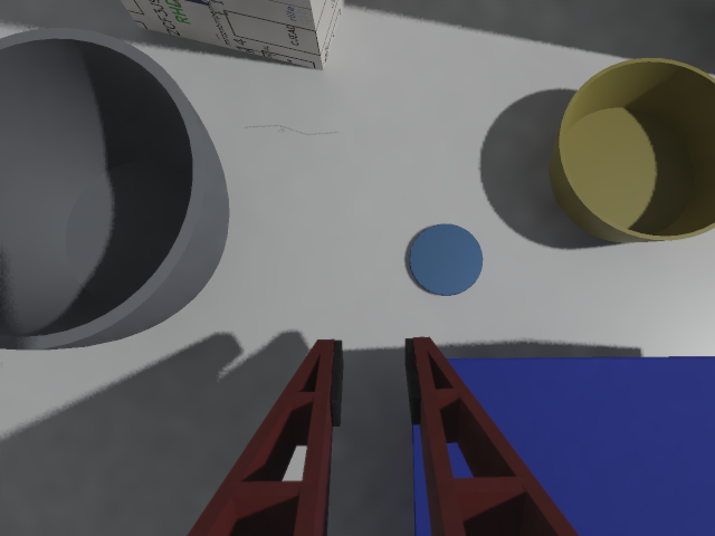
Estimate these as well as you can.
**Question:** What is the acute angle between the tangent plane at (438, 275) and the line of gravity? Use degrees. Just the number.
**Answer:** 90

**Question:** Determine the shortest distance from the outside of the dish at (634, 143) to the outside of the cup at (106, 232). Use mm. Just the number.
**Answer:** 94

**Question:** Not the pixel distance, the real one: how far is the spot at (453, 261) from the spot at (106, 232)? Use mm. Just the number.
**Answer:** 112

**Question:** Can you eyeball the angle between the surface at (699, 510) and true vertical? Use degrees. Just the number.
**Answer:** 70

